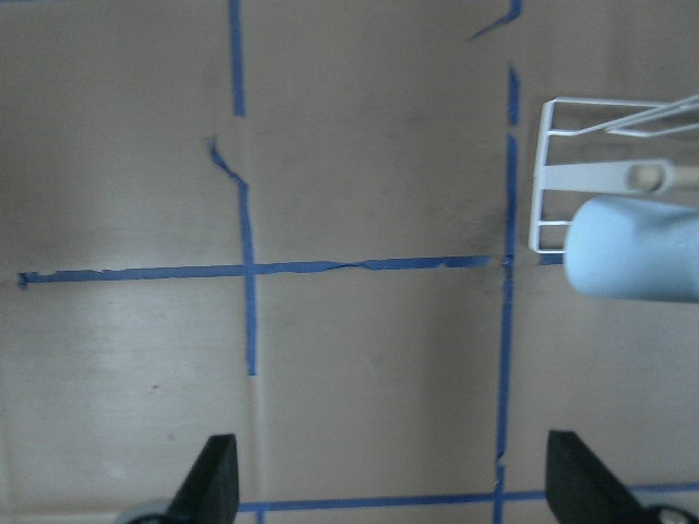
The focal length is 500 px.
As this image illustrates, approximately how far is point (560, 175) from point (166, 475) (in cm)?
45.5

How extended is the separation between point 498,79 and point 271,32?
0.650 feet

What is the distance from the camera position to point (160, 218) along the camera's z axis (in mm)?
449

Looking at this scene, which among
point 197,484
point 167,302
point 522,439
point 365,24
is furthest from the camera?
point 522,439

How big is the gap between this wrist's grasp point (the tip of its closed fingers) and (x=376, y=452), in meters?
0.358

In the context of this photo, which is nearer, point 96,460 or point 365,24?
point 365,24

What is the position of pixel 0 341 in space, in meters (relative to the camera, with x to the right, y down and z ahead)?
(-0.329, 0.076, 0.464)

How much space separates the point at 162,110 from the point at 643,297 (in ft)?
1.317

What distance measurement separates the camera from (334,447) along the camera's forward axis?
1.612ft

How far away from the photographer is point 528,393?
0.487m

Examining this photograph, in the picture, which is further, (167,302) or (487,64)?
(167,302)

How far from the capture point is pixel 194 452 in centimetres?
48.9

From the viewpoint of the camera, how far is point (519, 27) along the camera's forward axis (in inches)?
16.90

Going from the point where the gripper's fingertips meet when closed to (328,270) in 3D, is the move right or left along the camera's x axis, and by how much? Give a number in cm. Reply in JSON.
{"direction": "left", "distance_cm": 3.6}

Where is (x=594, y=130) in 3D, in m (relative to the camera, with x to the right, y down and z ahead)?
(0.211, -0.113, 0.445)

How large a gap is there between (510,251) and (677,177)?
7.55 inches

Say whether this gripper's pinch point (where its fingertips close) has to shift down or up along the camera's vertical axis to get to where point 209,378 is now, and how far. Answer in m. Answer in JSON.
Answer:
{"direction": "down", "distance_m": 0.053}

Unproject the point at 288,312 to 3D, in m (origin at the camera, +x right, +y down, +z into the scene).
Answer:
(-0.062, 0.050, 0.467)

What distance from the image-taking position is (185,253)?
0.455 m

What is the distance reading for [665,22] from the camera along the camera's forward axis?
431mm

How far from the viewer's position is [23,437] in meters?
0.481

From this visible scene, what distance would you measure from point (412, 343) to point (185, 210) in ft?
0.788

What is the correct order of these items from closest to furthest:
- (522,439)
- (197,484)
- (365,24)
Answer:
(197,484)
(365,24)
(522,439)

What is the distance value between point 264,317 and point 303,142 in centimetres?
16.2

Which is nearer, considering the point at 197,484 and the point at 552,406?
the point at 197,484

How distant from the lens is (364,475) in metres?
0.497

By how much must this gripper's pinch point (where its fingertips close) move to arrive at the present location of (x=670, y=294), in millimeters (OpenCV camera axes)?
(187, -38, 158)
